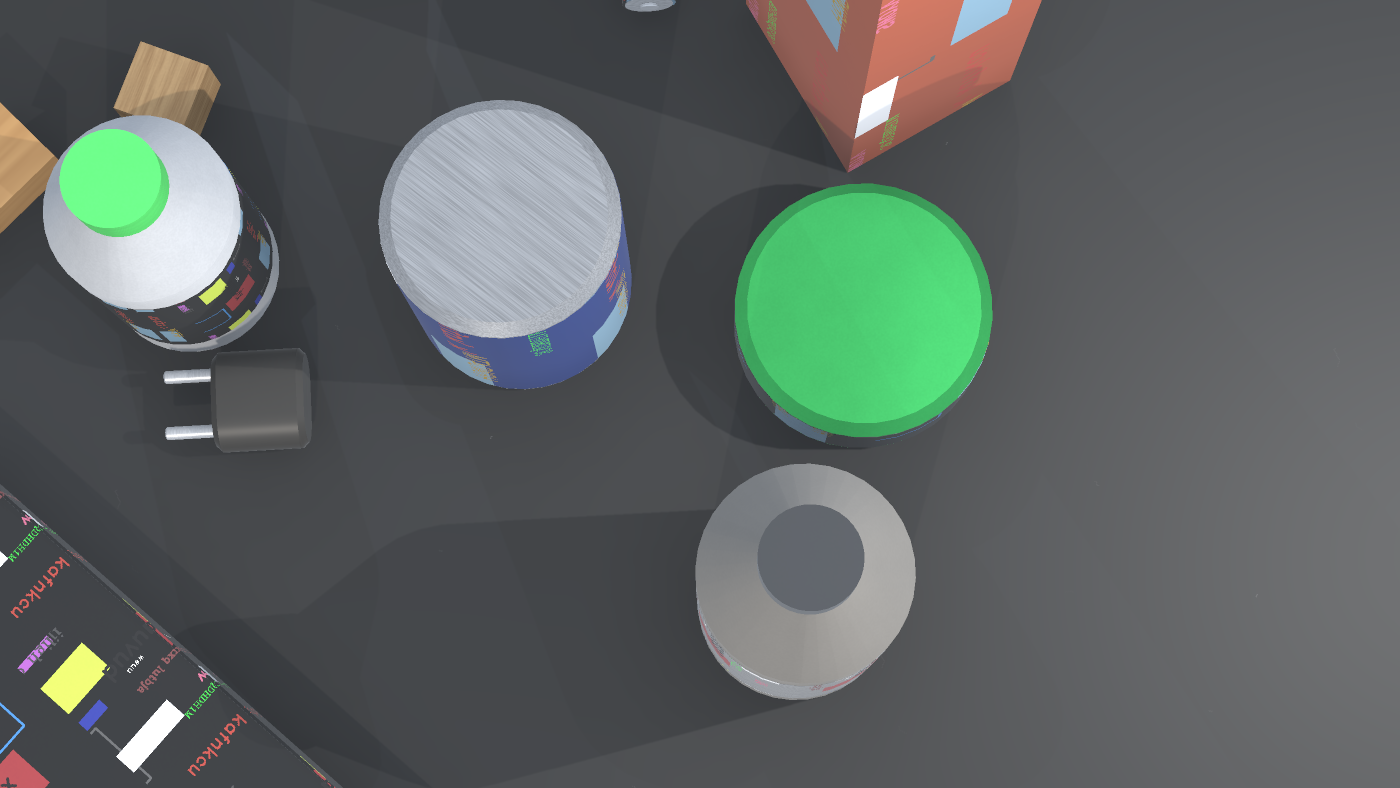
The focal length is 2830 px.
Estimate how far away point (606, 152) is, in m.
0.973
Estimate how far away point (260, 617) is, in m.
0.949
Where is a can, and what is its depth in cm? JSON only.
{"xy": [862, 315], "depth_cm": 92.8}
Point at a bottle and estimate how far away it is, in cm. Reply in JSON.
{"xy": [803, 580], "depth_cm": 79.0}
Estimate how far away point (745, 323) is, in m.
0.929
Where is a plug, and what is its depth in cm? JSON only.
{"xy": [253, 400], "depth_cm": 93.8}
